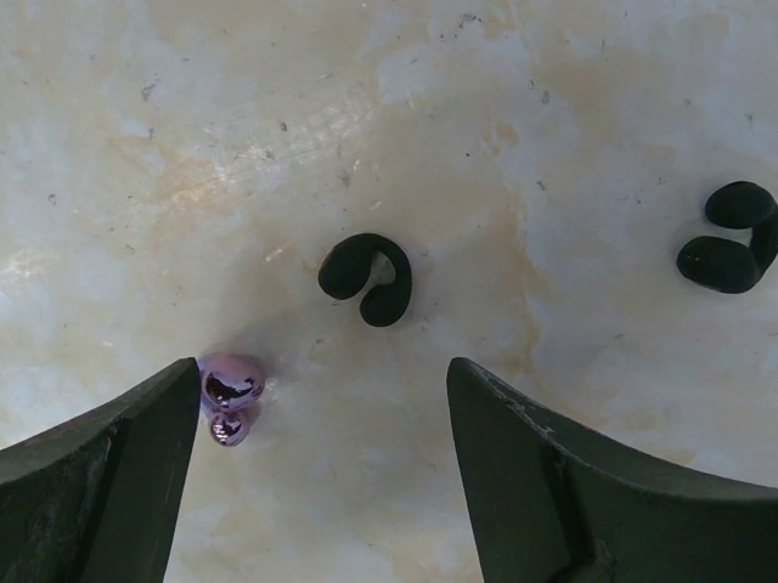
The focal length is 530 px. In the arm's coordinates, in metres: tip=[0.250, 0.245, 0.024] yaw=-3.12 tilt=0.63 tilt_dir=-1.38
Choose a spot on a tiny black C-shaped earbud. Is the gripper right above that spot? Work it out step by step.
Tiny black C-shaped earbud: pixel (345, 270)
Where the gripper would land: (328, 351)
Error right in the picture ≈ 0.006 m
Error up in the picture ≈ 0.028 m
Picture right, in the arm's axes = (cos(yaw), sin(yaw)) = (cos(-3.12), sin(-3.12)) = (-1.000, -0.022)
Picture up, in the arm's axes = (-sin(yaw), cos(yaw)) = (0.022, -1.000)
Move = error right × picture right + error up × picture up = 0.006 × (-1.000, -0.022) + 0.028 × (0.022, -1.000) = (-0.005, -0.028) m
Target = tip + move = (0.250, 0.245) + (-0.005, -0.028) = (0.245, 0.217) m
Distance to move = √((-0.005)² + (-0.028)²) = 0.028 m
Lined up (within 0.02 m)? 0.028 ≥ 0.02, so no
